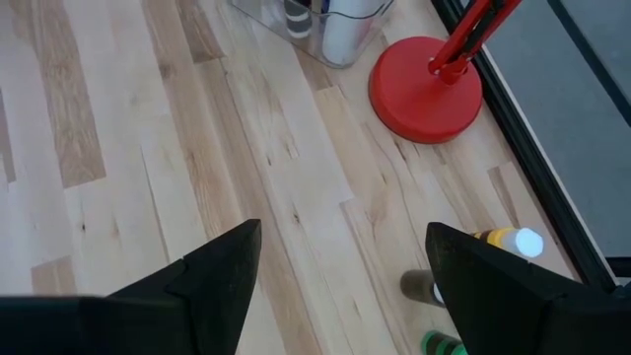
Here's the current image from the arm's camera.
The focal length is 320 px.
The approach-axis offset between the TCP and the green paint bottle near (435, 341) is 15.4 centimeters.
In the wrist view, the vertical jog that puts the tool tip in line with the green paint bottle near (435, 341) is 21.9 centimeters down.
To bring the tool in line with the green paint bottle near (435, 341), nudge it right.
